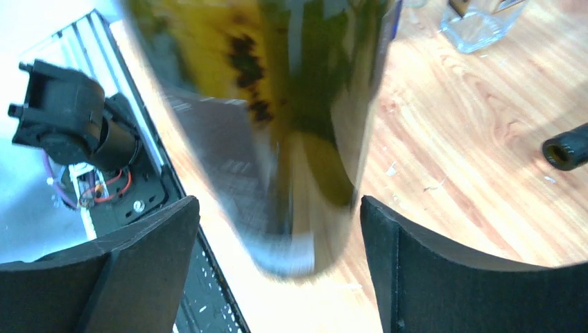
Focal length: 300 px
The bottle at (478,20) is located 334mm from the end effector's fingertips.
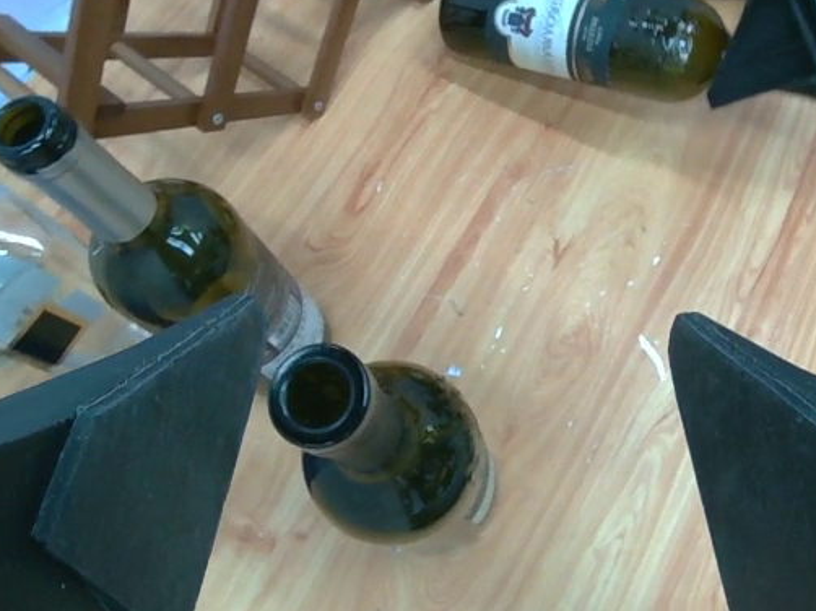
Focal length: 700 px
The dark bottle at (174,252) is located 216mm from the end effector's fingertips.
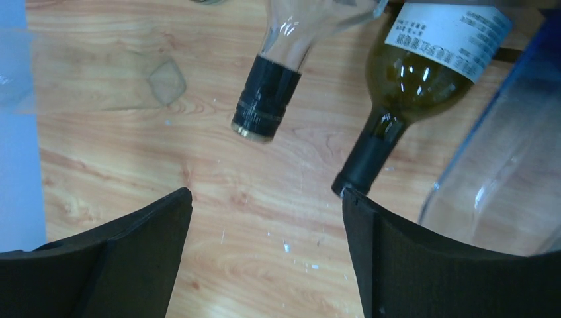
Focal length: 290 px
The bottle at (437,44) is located 133mm from the end effector's fingertips.
